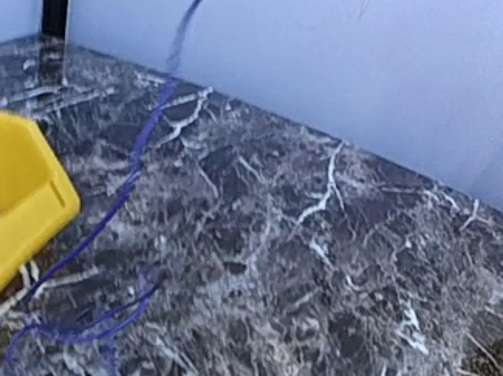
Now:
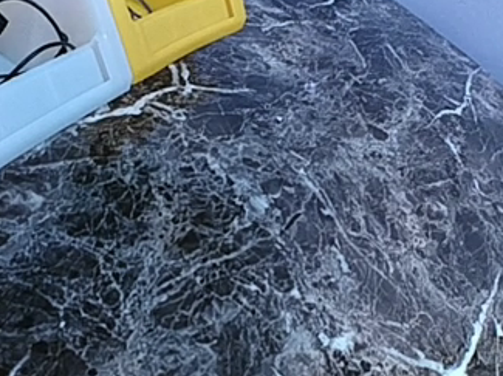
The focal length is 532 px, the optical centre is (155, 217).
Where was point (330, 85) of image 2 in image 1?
[181, 233]
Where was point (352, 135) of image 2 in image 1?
[208, 281]
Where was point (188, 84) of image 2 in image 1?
[39, 283]
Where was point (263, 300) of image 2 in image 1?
out of view
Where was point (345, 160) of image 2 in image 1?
[203, 312]
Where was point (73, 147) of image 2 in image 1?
out of view
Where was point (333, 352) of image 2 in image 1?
out of view
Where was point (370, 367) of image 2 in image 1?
out of view
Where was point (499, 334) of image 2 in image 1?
out of view
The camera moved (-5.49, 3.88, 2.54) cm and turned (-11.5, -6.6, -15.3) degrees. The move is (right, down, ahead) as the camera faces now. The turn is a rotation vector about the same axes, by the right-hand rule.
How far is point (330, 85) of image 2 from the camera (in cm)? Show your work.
Match in image 1: (181, 233)
Lens distortion: too large to triangulate
Estimated depth ≈ 35.7 cm
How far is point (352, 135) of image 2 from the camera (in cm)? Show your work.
Match in image 1: (208, 281)
Lens distortion: too large to triangulate
Estimated depth ≈ 32.4 cm
